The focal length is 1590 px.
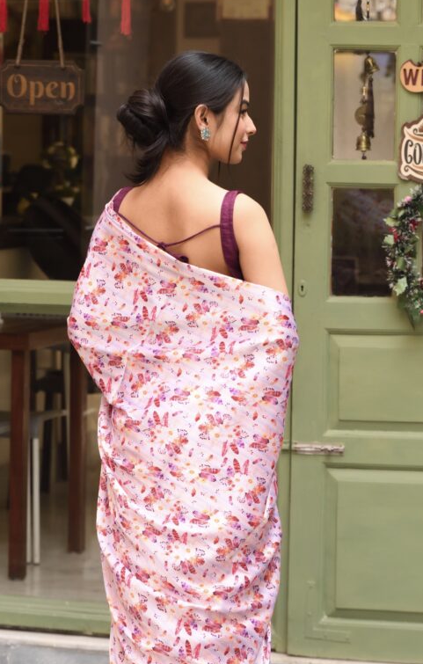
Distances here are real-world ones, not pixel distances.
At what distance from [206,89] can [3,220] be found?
10.6 ft

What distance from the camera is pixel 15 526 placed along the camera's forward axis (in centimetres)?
622

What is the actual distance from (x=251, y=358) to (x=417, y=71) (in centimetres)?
173

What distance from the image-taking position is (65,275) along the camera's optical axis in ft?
20.9

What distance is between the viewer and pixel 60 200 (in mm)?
7935

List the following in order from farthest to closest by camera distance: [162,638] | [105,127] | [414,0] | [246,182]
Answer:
[105,127] → [246,182] → [414,0] → [162,638]

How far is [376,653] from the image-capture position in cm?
517

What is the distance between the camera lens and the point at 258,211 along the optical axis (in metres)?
3.74

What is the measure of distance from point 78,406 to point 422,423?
2.32 m

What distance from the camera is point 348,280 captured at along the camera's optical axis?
16.9ft

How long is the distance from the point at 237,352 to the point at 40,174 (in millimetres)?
4515

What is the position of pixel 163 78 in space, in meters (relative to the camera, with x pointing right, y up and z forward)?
(-0.11, 0.60, 3.78)

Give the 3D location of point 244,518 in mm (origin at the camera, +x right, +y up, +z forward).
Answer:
(78, -433, 3680)

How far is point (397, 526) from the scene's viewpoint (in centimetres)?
513

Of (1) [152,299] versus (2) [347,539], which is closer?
(1) [152,299]

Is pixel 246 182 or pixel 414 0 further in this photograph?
pixel 246 182

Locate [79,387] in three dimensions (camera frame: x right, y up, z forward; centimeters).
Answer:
(-59, -25, 705)

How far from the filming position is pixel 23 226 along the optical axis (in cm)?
664

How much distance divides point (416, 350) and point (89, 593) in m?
1.77

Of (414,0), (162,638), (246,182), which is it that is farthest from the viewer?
(246,182)

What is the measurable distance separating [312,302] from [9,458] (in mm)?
2317

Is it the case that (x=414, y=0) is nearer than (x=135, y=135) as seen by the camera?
No

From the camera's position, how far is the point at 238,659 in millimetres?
3719
